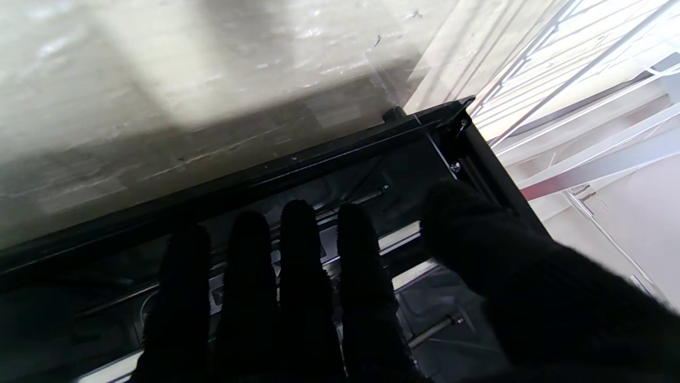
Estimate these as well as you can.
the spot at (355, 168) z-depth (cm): 15
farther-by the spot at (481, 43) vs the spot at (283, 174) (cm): 4
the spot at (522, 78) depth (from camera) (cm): 23
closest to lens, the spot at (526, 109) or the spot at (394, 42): spot at (394, 42)
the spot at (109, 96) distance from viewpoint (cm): 10
